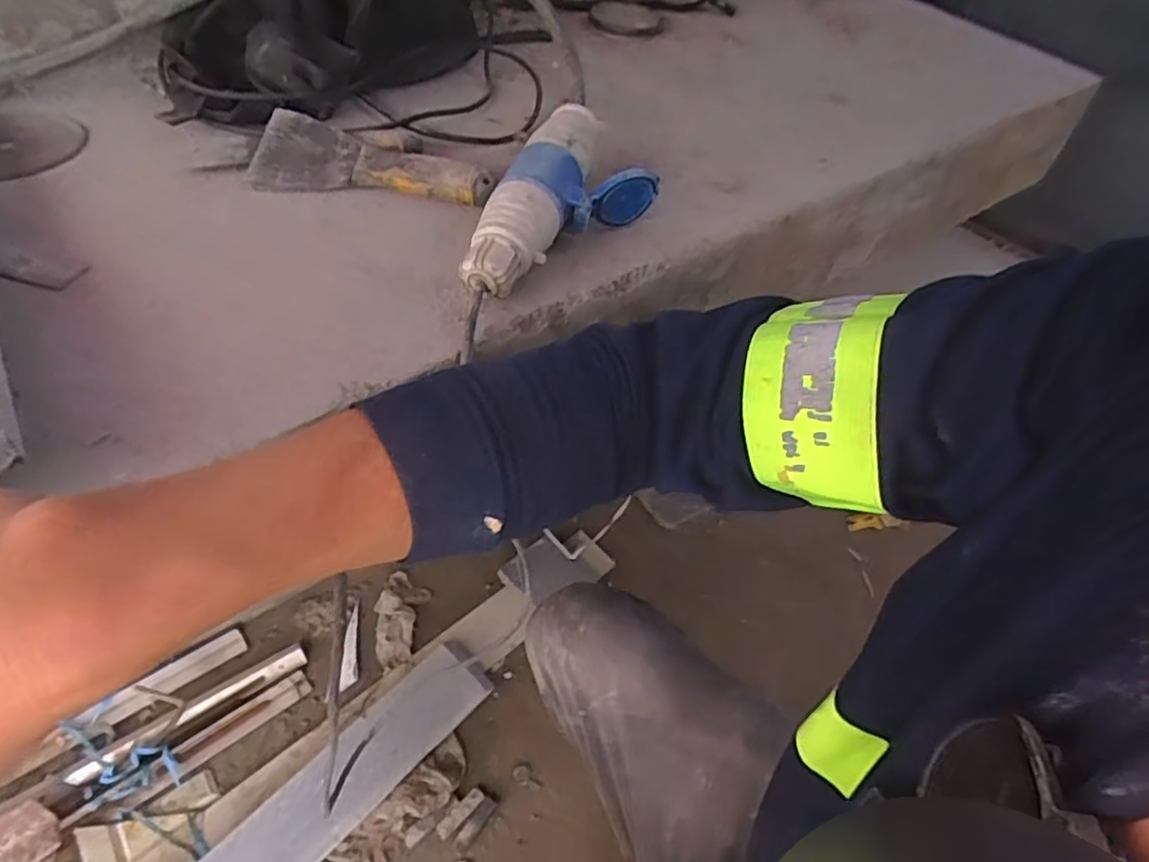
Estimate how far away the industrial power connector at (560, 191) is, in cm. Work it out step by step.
Edge pixels: (602, 126), (459, 270)
Real size across the line of sight ≈ 13.5 cm
Size in pixels = √((602 - 459)² + (270 - 126)²) = 203 px
Focal length ≈ 660 px
Depth = focal length · real size / size in pixels = 660 · 13.5 / 203 = 43.9 cm
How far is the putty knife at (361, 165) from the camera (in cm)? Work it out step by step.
Edge pixels: (259, 141), (480, 205)
Real size across the line of sight ≈ 17.0 cm
Size in pixels = √((480 - 259)² + (205 - 141)²) = 230 px
Depth = focal length · real size / size in pixels = 660 · 17.0 / 230 = 48.8 cm
